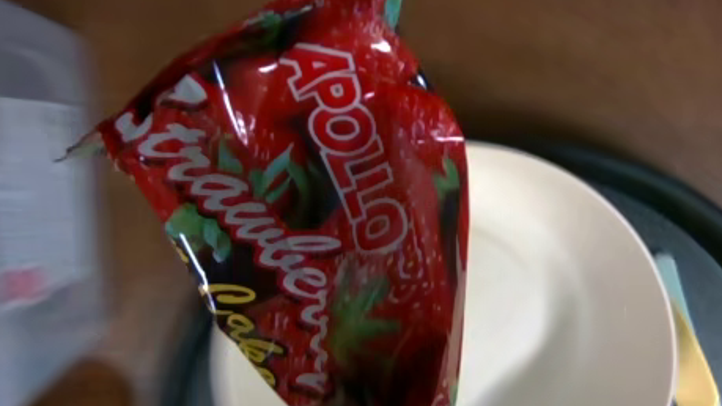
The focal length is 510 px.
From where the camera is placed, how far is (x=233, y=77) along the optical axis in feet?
0.22

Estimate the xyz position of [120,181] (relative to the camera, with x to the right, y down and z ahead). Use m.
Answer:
(-0.129, -0.012, 0.278)

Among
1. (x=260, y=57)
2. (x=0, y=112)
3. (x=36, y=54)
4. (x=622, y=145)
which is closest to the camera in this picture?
(x=260, y=57)

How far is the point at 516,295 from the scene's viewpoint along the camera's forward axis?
0.27m

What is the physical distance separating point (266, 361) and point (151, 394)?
0.836 feet

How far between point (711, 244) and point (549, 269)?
0.277 feet

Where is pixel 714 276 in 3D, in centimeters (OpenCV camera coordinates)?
(18.8, 3.9, 26.3)

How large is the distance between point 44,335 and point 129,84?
130 mm

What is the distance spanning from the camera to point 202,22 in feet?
0.87

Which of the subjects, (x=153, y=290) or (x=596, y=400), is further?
(x=153, y=290)

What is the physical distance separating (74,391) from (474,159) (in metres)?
0.26

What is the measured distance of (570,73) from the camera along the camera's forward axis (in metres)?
0.26

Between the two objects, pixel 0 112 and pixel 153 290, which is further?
pixel 153 290

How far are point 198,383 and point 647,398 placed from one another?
0.23 m

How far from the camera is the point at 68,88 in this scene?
260 millimetres

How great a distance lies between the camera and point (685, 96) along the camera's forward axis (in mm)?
259

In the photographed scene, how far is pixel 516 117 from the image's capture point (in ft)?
0.87

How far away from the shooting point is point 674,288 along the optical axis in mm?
263

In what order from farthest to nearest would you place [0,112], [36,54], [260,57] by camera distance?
[36,54]
[0,112]
[260,57]

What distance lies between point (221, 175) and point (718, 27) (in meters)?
0.29

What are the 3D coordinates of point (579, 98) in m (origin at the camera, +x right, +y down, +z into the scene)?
(0.115, -0.055, 0.262)

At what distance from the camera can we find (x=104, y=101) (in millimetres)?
273

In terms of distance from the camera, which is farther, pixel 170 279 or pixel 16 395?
pixel 170 279
